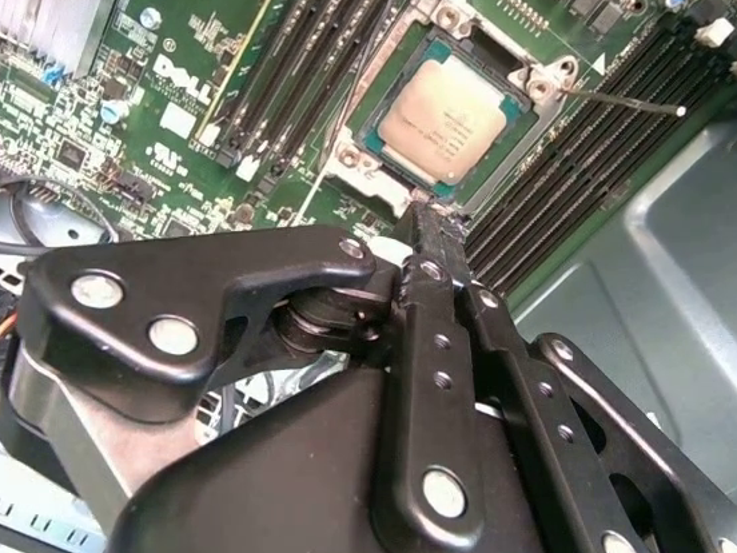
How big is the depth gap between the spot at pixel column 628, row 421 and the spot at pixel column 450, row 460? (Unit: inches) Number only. 1.4
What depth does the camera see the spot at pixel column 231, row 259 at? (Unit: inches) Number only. 3.5
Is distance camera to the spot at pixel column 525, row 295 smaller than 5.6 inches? no
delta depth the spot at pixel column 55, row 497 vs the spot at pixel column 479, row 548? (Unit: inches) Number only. 7.6
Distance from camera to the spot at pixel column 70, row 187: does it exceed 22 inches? no
